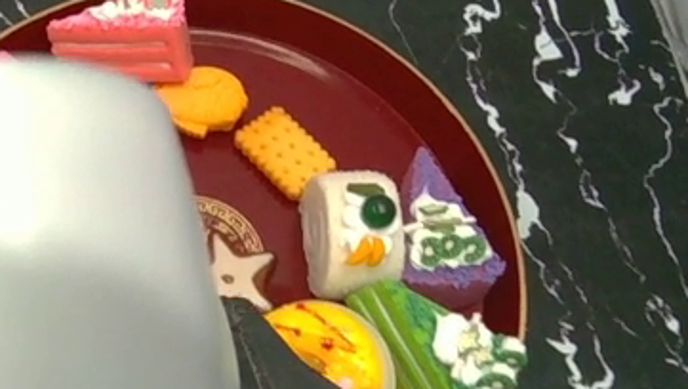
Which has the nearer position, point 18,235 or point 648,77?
point 18,235

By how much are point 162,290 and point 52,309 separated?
0.050ft

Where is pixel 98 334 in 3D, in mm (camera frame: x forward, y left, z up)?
(84, 26, -15)

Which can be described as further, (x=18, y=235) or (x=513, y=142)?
(x=513, y=142)

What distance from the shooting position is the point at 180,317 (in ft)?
0.311

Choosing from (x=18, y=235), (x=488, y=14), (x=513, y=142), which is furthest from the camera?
(x=488, y=14)

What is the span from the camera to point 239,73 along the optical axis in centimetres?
44.5

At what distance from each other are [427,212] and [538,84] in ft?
0.466

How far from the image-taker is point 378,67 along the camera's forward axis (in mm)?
451

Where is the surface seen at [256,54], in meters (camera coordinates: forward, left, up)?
(0.453, 0.049, 0.076)

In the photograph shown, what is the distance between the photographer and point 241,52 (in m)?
0.452

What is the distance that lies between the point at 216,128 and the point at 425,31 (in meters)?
0.141

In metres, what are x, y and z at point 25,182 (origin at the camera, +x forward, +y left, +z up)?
(0.084, 0.034, 0.001)

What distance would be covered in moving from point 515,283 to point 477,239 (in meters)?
0.030

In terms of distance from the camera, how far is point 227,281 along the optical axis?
0.377 m

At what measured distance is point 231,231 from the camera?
0.401 meters

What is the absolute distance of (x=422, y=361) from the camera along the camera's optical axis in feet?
1.148

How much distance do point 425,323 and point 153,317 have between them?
0.896 ft

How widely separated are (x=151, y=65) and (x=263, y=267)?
11.6 centimetres

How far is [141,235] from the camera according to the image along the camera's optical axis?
0.304 feet

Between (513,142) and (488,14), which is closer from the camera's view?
(513,142)

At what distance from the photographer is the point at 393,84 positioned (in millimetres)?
449

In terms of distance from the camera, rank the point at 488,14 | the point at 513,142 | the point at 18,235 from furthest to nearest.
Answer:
the point at 488,14 → the point at 513,142 → the point at 18,235
